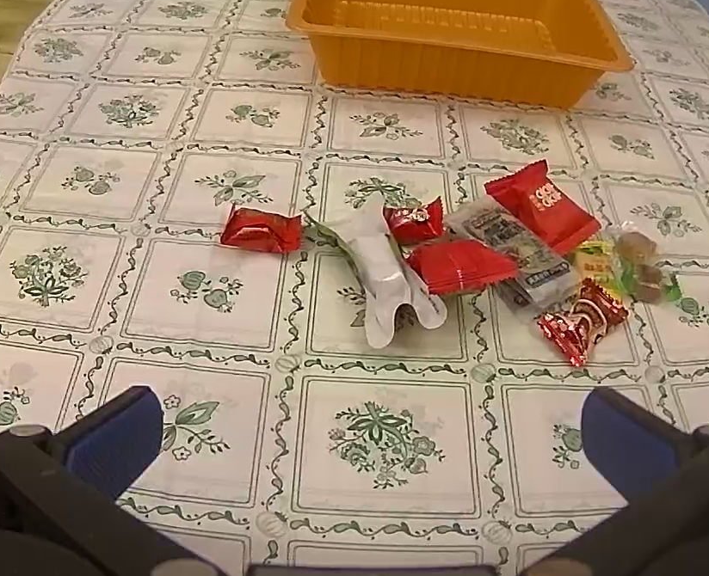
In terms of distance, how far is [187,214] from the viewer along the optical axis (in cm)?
39.0

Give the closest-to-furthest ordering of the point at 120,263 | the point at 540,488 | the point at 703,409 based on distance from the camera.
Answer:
the point at 540,488
the point at 703,409
the point at 120,263

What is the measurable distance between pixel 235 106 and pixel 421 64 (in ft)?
0.479

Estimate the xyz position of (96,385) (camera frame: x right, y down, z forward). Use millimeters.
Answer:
(-130, 51, 305)

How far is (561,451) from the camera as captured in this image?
296 millimetres

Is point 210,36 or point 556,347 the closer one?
point 556,347

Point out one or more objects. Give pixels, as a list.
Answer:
- tray [460,24]

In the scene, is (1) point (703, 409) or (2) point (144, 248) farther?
(2) point (144, 248)

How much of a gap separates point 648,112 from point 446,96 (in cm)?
18.8

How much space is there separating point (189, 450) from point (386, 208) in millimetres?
186

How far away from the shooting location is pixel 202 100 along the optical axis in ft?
1.568

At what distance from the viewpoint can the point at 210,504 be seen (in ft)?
0.886

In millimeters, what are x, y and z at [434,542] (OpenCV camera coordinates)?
(34, 112, 265)

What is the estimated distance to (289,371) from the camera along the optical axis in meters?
0.321

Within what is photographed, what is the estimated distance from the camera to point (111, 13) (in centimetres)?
56.7

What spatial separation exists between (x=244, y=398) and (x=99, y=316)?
0.097m

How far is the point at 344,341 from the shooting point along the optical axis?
0.336m

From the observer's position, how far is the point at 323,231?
386 millimetres
